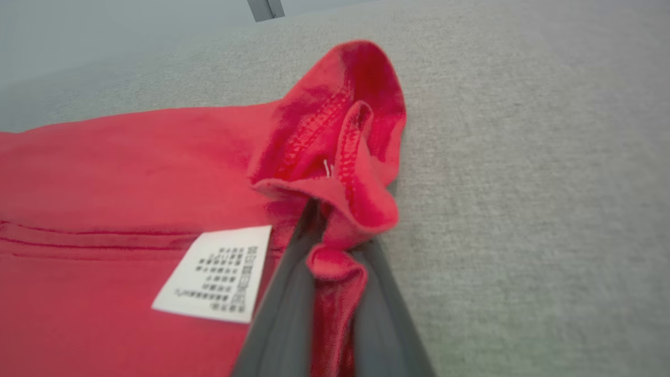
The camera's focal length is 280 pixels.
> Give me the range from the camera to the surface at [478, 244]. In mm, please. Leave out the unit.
97
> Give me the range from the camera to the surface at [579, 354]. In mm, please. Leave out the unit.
75
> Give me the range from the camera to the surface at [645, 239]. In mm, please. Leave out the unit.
88
